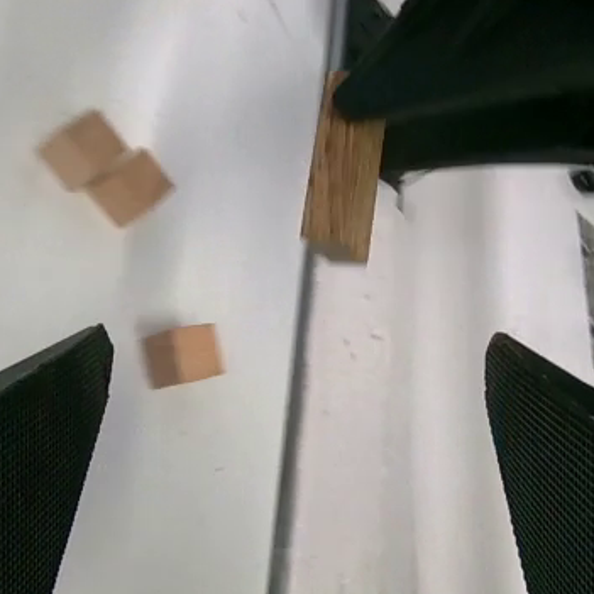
<question>In the camera image, if the gripper moves a little to the left, is it moving away from or toward the block at column 181, row 354?</question>
<answer>toward</answer>
<question>If a wipe transition reveals the image starting from the right edge, is the gripper revealed after or before the block at column 181, row 354?</question>
<answer>before</answer>
<question>Which vertical edge of the frame is not the closest one to the cube at column 129, row 192, right or left?</question>
<answer>right</answer>
